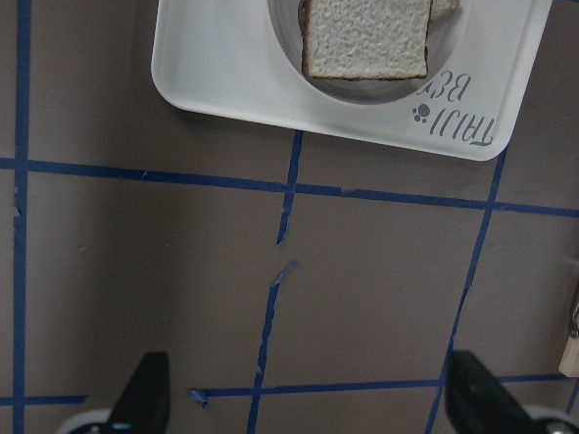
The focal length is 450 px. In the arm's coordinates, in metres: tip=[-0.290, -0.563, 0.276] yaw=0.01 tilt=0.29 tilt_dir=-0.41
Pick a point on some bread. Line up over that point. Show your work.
Bread: pixel (366, 10)
Going straight down, the gripper lands at: (202, 196)
Offset right in the image: about 0.148 m
Offset up in the image: about 0.162 m
Image right, in the arm's axes = (cos(yaw), sin(yaw)) = (cos(0.01), sin(0.01)) = (1.000, 0.010)
Image up, in the arm's axes = (-sin(yaw), cos(yaw)) = (-0.010, 1.000)
Move = offset right * image right + offset up * image up = 0.148 * (1.000, 0.010) + 0.162 * (-0.010, 1.000) = (0.146, 0.163) m
New position = tip + move = (-0.290, -0.563) + (0.146, 0.163) = (-0.144, -0.400) m
Length of the move = sqrt(0.146^2 + 0.163^2) = 0.219 m
Already lined up (within 0.02 m)? 0.219 >= 0.02, so no
